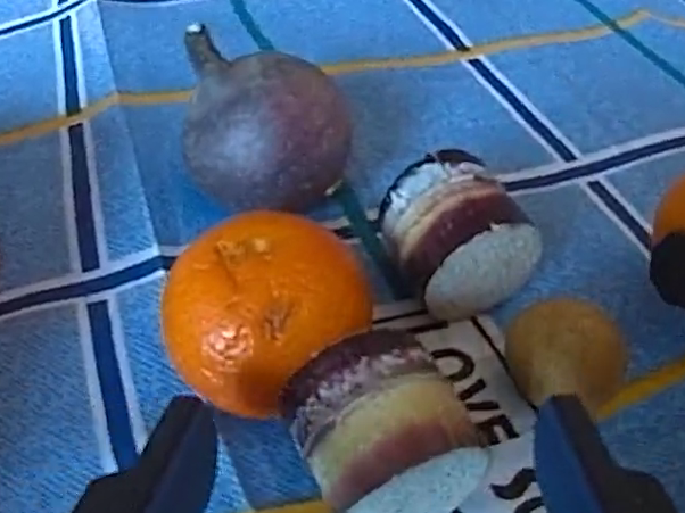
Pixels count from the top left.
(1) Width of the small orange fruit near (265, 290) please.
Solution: 44 mm
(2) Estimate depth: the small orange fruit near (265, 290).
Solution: 135 mm
